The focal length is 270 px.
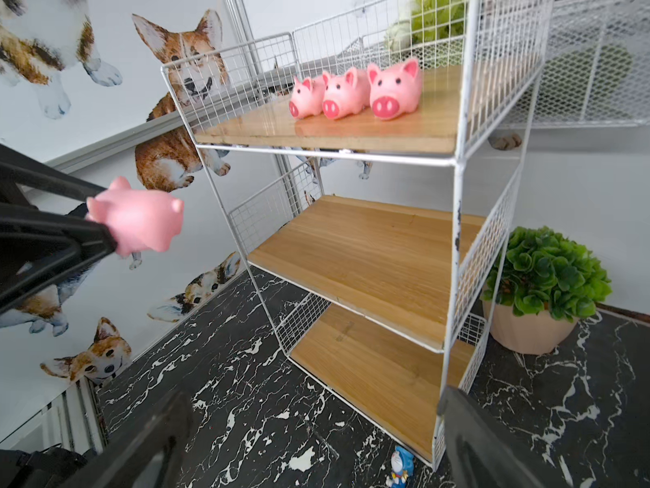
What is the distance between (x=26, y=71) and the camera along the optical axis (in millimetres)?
463

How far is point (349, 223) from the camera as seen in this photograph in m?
0.410

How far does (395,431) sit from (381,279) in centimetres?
24.4

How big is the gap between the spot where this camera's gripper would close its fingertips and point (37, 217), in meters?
0.130

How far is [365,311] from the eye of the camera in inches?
11.04

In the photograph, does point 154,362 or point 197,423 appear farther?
point 154,362

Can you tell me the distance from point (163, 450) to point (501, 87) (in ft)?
0.784

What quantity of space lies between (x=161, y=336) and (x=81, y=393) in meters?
0.194

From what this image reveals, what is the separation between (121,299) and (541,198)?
913 millimetres

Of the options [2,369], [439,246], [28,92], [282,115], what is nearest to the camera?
[282,115]

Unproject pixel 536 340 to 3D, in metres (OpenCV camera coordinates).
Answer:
(0.315, 0.135, 0.416)

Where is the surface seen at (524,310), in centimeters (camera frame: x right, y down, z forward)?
(26.3, 8.3, 36.9)

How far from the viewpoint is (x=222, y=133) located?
286mm

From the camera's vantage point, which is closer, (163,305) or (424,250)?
(424,250)

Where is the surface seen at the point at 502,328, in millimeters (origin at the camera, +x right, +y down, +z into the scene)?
(276, 123, 433)

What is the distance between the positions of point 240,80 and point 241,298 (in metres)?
0.551

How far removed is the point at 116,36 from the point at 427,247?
0.701 meters

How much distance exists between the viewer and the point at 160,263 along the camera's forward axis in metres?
0.700

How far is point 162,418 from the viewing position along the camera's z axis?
74mm

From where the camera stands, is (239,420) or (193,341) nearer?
(239,420)

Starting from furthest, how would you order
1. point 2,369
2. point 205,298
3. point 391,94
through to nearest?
point 205,298 > point 2,369 > point 391,94

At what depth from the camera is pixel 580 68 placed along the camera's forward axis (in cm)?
29.6

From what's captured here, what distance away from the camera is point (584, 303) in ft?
1.152

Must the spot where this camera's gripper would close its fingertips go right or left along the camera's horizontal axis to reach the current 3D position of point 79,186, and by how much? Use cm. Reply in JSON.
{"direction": "left", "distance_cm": 12.0}

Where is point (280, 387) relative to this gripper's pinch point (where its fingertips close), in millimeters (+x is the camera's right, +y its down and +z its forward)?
(-81, 201, 414)

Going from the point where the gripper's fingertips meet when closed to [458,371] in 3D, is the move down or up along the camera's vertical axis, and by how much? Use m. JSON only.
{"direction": "down", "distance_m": 0.140}

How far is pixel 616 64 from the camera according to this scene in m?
0.282
